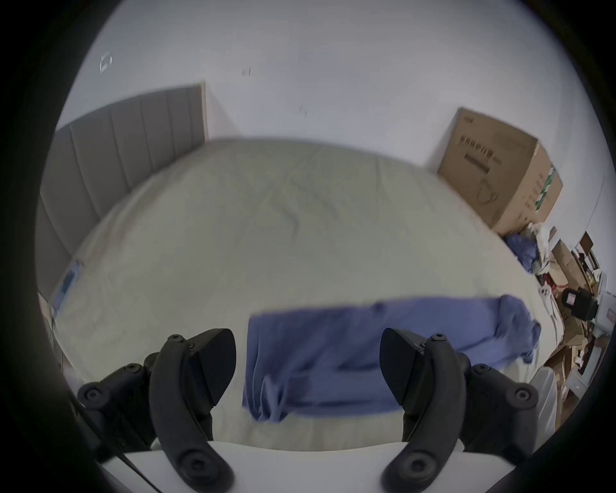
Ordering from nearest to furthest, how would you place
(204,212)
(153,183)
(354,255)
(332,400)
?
(332,400) < (354,255) < (204,212) < (153,183)

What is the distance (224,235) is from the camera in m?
0.329

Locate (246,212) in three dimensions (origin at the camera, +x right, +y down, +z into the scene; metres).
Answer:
(-0.137, -0.077, 0.385)

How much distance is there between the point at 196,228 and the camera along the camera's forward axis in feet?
1.093

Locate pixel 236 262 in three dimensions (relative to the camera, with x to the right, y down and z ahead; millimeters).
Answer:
(-120, 25, 289)

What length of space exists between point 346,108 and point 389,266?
3.029 feet

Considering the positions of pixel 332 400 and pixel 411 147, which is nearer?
pixel 332 400

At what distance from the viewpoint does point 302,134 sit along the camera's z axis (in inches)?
36.02

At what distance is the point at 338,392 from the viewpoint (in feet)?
0.549

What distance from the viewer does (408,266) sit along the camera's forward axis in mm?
327

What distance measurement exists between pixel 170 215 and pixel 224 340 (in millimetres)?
412

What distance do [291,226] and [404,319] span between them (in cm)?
26.9

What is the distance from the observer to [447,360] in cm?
4.9

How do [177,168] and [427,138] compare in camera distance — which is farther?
[427,138]

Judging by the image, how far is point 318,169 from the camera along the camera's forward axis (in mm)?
595

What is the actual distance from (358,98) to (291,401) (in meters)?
1.171

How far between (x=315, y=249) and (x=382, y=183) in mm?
433

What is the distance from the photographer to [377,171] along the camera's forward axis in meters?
0.674

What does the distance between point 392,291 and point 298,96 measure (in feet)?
3.354

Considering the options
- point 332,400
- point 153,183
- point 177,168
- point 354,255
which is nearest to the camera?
point 332,400

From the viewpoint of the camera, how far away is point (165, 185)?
0.457 meters

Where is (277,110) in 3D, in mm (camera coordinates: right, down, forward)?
(-174, -760, 815)

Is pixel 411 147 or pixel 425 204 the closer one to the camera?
pixel 425 204
